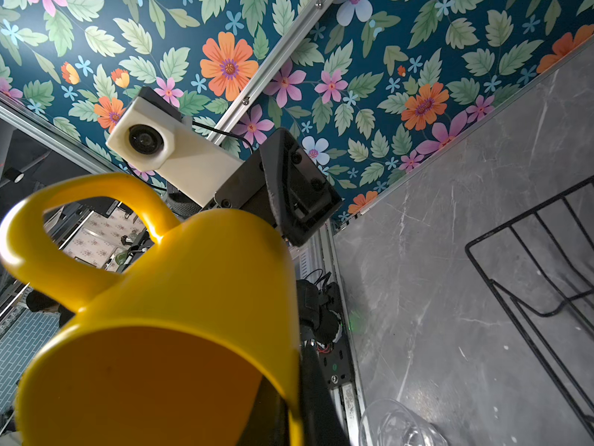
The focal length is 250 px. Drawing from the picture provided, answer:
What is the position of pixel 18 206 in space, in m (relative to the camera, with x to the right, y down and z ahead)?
(-0.084, -0.005, 0.073)

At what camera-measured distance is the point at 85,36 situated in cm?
46.9

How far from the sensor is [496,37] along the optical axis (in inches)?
19.65

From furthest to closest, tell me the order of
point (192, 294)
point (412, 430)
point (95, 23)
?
1. point (95, 23)
2. point (412, 430)
3. point (192, 294)

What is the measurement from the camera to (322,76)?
1.741ft

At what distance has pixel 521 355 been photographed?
12.61 inches

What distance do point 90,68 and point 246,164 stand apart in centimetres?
57.9

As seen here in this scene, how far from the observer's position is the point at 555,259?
339mm

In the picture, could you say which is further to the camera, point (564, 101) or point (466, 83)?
point (466, 83)

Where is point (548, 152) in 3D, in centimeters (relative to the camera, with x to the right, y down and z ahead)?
(40.5, -10.8, 40.9)

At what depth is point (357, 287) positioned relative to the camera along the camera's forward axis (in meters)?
0.56

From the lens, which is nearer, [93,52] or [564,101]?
[564,101]

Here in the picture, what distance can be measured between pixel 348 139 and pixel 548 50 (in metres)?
0.42

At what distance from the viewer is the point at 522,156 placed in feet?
1.43

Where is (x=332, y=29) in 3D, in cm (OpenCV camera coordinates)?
(6.9, -35.5, 48.0)

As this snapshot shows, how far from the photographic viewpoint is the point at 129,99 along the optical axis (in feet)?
1.78

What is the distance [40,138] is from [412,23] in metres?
0.84

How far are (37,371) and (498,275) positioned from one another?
0.48m

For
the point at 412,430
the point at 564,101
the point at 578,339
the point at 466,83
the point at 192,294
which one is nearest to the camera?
the point at 192,294

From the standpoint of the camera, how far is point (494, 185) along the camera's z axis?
0.45 meters

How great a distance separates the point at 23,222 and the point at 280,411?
8.8 centimetres

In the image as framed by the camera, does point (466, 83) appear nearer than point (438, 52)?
No

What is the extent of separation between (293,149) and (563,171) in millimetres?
460
